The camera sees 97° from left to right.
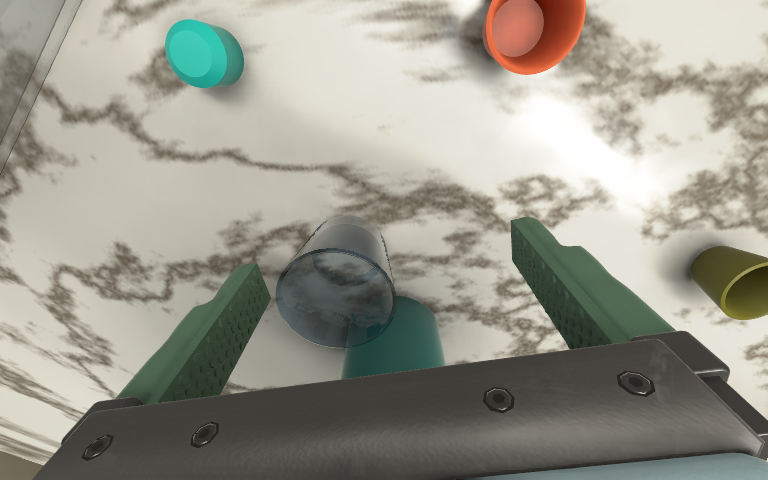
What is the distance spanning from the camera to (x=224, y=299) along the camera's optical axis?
0.423ft

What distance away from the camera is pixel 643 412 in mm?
49

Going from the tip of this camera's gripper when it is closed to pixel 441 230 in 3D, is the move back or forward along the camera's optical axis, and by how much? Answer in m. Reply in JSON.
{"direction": "forward", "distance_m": 0.035}

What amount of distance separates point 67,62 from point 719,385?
24.8cm

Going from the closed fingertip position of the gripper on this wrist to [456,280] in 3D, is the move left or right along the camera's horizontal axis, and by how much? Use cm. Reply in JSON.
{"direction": "right", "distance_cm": 4.3}

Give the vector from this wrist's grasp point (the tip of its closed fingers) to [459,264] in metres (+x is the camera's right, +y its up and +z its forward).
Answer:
(0.043, -0.005, 0.044)

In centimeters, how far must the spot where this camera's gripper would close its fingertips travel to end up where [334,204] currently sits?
4.8

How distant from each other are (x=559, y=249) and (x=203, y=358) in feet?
0.392

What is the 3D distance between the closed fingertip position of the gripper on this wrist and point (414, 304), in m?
0.056

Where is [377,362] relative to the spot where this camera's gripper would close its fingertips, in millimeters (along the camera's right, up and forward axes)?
(-3, -46, 4)

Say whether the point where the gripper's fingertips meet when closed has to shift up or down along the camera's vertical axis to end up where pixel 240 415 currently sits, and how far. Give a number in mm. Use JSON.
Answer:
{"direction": "down", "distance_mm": 22}

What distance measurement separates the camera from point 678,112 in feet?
0.524

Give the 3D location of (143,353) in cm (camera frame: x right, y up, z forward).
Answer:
(-16.0, -7.6, 22.9)

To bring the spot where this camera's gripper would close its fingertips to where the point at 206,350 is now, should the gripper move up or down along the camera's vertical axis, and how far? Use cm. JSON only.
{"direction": "down", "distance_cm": 2.6}

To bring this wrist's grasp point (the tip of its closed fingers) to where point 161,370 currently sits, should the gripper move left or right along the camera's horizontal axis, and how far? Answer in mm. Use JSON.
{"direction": "left", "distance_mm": 63}

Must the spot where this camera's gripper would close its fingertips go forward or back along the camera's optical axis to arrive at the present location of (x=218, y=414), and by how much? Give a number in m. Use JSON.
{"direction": "back", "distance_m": 0.089}

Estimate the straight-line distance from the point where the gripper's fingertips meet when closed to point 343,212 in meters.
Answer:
0.045

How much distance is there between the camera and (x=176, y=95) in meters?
0.160

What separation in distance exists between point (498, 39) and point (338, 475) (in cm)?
15.5

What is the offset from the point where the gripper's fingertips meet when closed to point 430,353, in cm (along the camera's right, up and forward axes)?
(2.3, -4.6, 1.6)
